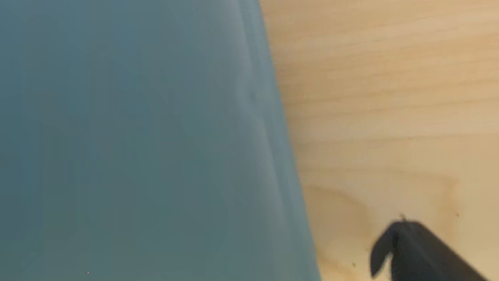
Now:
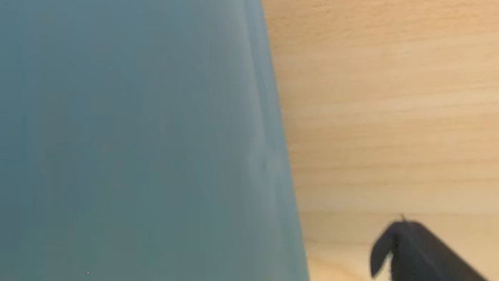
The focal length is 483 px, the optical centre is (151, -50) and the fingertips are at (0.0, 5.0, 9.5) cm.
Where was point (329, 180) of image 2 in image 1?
[324, 111]
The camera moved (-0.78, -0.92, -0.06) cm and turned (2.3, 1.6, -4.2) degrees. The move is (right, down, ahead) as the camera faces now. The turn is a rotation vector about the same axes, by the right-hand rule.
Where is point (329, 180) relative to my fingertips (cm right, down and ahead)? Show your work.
In image 1: (324, 111)
Lens distortion: small, but non-square pixels can throw off triangulation
Depth by eye ≈ 12.9 cm
Right of the camera ≈ 4.8 cm
Down from the camera ≈ 5.7 cm
From the fingertips = (right, down, depth) - fingertips = (4.8, 5.7, 12.9) - (0.0, 5.0, 9.5) = (4.8, 0.7, 3.4) cm
Would the fingertips close on that exact spot? no
